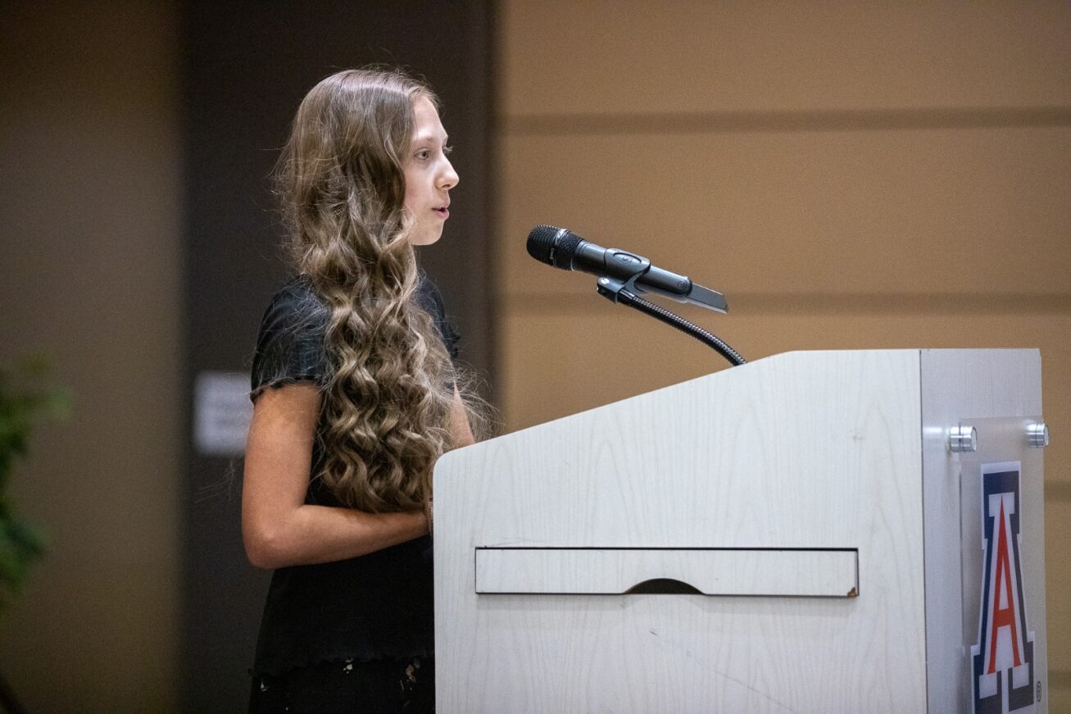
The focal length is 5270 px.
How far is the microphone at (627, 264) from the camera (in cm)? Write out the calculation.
Opposite edges: (526, 239), (726, 312)
True span across the line of sight ≈ 23.1 cm
Span in pixels = √((726 − 526)² + (312 − 239)²) = 213 px
Depth = focal length × true span ÷ span in pixels = 5270 × 23.1 ÷ 213 = 571.5 cm
